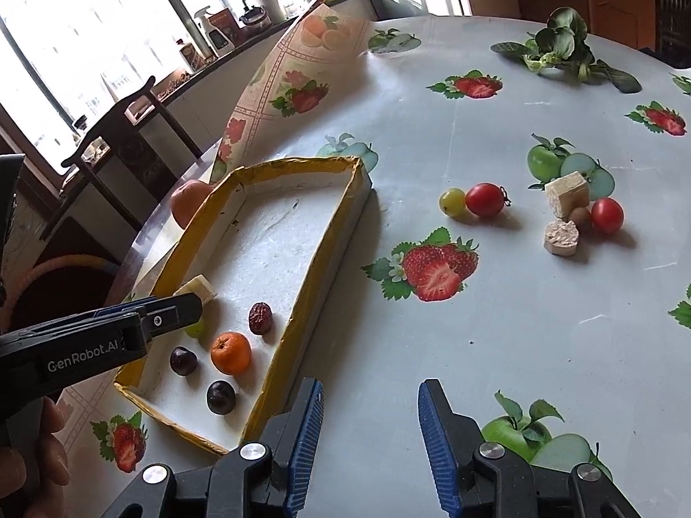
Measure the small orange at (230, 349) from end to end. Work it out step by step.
Actual size: about 3.5 cm
Edge pixels: (230, 331), (230, 375)
Size in pixels = 375 - 331 = 44 px
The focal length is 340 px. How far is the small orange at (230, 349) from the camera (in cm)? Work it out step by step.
Depth = focal length * actual size / size in pixels = 340 * 3.5 / 44 = 27.0 cm
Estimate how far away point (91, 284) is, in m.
1.002
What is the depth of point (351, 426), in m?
0.216
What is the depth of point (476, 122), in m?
0.321
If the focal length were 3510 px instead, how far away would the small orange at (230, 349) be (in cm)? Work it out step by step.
Depth = focal length * actual size / size in pixels = 3510 * 3.5 / 44 = 279.2 cm
